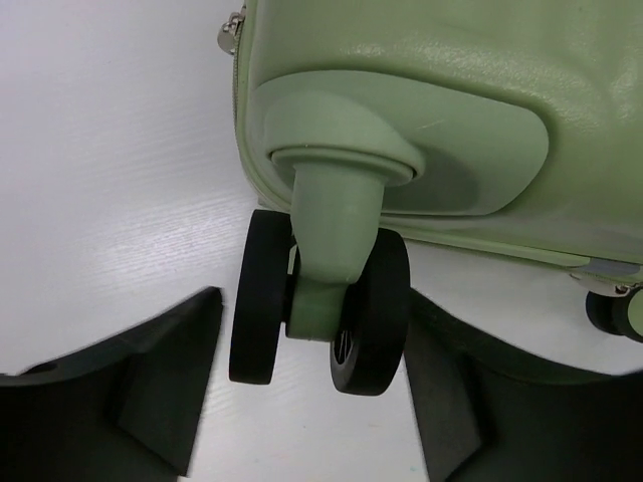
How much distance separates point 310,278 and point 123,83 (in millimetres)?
284

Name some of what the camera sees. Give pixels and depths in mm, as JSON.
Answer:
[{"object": "corner wheel", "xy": [263, 301], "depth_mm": 112}]

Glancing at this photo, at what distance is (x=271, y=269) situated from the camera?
11.5cm

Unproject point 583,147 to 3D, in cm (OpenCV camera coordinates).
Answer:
(6.4, -2.3, 9.7)

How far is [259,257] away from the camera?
0.116 metres

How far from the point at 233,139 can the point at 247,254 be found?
22.5cm

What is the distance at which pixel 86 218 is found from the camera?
12.06 inches

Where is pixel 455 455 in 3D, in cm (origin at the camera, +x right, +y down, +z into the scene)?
(2.7, 4.4, 8.0)

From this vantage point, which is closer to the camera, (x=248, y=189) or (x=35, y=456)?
(x=35, y=456)

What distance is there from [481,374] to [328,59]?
73mm

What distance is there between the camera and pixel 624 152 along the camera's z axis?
9.9cm

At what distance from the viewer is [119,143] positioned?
0.308 m

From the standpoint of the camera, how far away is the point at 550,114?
0.093m

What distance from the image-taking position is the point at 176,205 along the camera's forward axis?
1.032 ft

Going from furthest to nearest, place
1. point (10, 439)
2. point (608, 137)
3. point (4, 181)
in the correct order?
point (4, 181), point (608, 137), point (10, 439)

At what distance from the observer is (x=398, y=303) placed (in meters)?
0.112

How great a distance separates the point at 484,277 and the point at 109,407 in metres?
0.342

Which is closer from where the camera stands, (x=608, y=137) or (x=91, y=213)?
(x=608, y=137)
